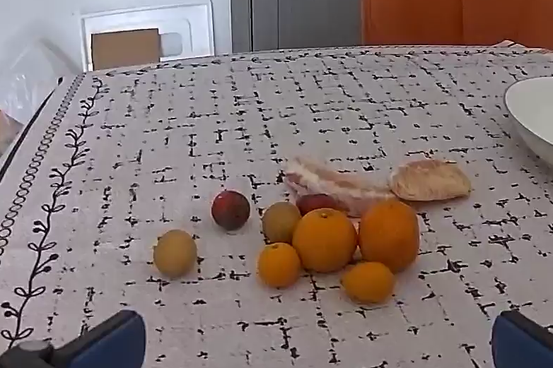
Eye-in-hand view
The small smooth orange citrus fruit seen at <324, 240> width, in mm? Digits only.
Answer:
36
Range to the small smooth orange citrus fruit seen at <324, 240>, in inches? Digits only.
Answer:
11.9
